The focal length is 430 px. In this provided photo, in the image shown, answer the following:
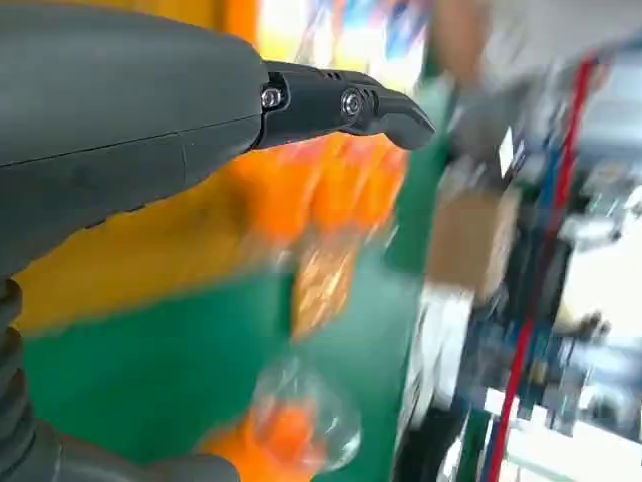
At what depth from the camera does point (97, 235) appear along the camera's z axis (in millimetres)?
266

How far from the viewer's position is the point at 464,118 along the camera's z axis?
816 mm

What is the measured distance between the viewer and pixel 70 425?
10.81 inches

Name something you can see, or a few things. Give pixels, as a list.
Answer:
- blurred bottle cap (304, 423)

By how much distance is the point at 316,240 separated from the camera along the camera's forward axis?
0.472 m

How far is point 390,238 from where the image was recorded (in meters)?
0.659

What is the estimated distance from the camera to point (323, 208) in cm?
40.3

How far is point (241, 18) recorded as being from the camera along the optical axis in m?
0.299

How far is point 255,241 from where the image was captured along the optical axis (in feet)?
1.291
